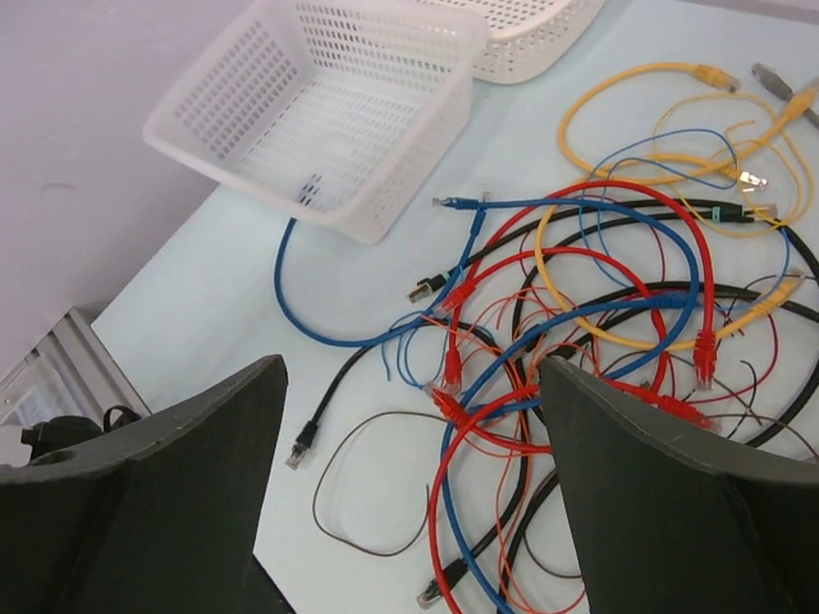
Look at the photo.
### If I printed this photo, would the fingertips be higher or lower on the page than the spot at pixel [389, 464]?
In the photo, the fingertips appear higher than the spot at pixel [389, 464].

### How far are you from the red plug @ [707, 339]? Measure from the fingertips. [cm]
The gap from the gripper tips to the red plug @ [707, 339] is around 29.3 centimeters.

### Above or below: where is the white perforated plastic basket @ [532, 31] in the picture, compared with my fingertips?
In the picture, the white perforated plastic basket @ [532, 31] is above the fingertips.

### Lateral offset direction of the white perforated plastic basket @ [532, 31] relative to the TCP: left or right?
With the gripper as reference, the white perforated plastic basket @ [532, 31] sits to the right.

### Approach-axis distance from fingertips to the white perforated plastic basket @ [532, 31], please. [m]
The along-axis distance from the fingertips to the white perforated plastic basket @ [532, 31] works out to 0.428 meters.

